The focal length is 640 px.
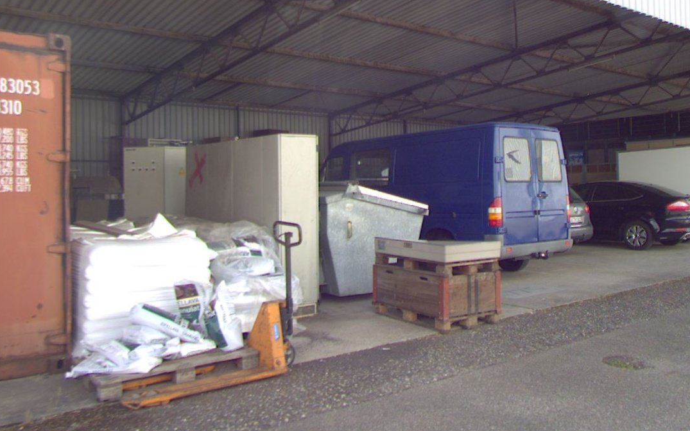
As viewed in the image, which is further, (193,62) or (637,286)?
(193,62)

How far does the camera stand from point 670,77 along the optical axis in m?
20.8

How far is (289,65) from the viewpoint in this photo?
17.1 meters

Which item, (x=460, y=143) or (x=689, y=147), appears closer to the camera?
(x=460, y=143)

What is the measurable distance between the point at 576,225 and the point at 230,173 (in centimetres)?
727

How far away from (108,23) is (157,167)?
193 inches

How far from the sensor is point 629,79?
2196 centimetres

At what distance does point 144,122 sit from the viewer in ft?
63.1

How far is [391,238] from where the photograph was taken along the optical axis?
22.7 feet

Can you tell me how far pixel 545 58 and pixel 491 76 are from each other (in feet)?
7.17

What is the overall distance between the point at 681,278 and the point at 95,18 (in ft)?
38.0

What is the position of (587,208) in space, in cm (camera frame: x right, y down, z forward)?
(480, -14, 1246)

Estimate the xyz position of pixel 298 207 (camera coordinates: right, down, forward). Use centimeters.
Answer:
(-50, -9, 703)

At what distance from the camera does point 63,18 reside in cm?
1237

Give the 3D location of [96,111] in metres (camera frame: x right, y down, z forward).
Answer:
(-7.11, -2.90, 18.37)

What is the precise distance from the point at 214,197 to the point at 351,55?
9.26 meters

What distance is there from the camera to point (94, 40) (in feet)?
46.4

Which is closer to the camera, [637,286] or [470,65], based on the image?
[637,286]

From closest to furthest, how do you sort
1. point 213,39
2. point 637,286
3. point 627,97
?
point 637,286 → point 213,39 → point 627,97

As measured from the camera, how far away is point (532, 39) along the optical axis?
16.3 meters

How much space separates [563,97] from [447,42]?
10.3 metres

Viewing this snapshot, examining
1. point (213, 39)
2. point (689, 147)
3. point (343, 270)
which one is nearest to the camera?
point (343, 270)

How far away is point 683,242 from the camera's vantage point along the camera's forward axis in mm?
14750
